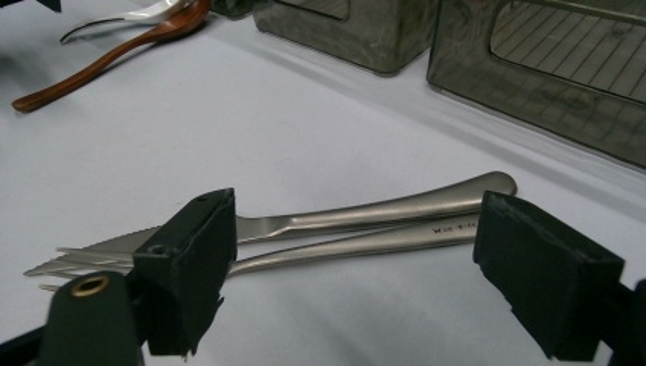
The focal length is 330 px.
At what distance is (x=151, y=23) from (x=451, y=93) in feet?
0.961

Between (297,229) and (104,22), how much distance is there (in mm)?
323

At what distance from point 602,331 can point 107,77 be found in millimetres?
333

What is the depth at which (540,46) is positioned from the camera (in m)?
0.229

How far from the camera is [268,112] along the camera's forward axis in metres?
0.216

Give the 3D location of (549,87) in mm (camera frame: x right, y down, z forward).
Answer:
(111, -47, 160)

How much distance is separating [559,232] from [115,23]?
42.2 centimetres

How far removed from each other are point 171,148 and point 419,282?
6.39 inches

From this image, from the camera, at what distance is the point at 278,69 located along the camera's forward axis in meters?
0.248

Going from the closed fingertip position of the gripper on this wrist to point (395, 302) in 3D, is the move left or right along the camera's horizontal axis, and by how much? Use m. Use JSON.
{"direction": "right", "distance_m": 0.020}

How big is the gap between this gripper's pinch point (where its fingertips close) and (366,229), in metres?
0.042

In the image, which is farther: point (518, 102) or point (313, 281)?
point (518, 102)

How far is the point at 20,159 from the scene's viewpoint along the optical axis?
0.214 meters

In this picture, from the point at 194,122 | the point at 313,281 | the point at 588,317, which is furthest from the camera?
the point at 194,122

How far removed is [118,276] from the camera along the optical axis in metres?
0.063

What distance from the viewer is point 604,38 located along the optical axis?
0.221 meters

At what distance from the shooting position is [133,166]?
0.197 m

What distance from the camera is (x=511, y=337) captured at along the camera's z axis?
0.116 metres

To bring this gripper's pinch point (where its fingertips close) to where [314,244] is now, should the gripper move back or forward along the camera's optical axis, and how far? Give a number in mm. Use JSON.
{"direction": "forward", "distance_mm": 32}

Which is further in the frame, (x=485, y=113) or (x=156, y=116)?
(x=156, y=116)

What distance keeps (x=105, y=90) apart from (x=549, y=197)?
0.305 meters

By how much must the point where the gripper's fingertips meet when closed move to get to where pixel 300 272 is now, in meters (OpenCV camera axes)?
(-0.018, 0.029, 0.029)

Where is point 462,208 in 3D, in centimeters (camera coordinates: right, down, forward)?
(6.4, 1.1, 15.0)

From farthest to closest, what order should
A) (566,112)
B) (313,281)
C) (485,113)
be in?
(485,113) > (566,112) > (313,281)

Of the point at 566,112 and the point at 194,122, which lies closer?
the point at 566,112

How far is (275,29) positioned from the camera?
27.5 cm

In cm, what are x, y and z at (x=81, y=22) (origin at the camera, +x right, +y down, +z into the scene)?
(-26.2, -17.6, 35.7)
